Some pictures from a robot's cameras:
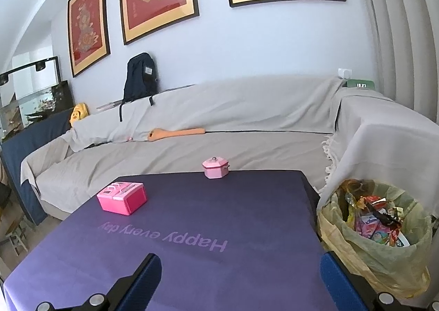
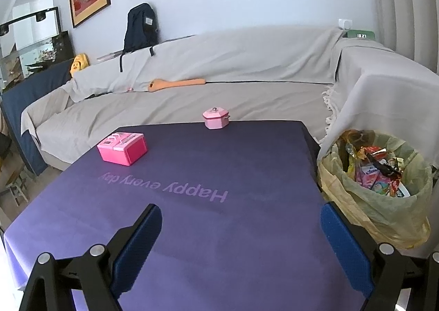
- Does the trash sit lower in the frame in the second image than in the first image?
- no
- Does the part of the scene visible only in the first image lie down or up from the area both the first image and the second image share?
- up
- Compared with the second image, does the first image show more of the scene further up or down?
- up
